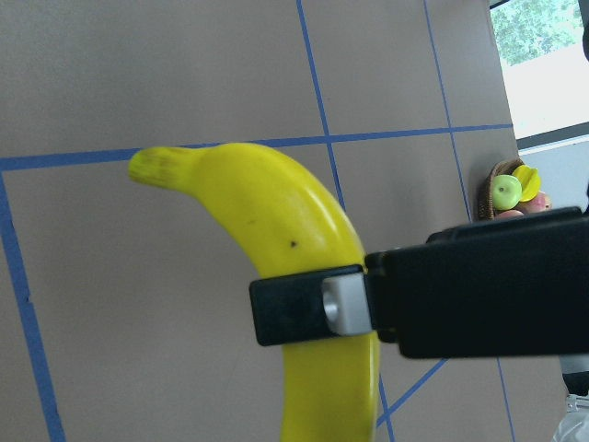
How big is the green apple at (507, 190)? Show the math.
Real size ≈ 7.3 cm
Endpoints: (507, 175), (507, 209)
Size in the image = 209 − 175 = 34 px
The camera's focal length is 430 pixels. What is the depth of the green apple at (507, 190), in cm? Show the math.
Depth = focal length × real size / size in the image = 430 × 7.3 / 34 = 92.3 cm
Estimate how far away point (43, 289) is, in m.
0.326
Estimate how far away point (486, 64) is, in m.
1.080
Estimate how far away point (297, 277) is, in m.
0.130
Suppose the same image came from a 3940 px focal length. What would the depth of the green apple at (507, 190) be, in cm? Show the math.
Depth = focal length × real size / size in the image = 3940 × 7.3 / 34 = 845.9 cm
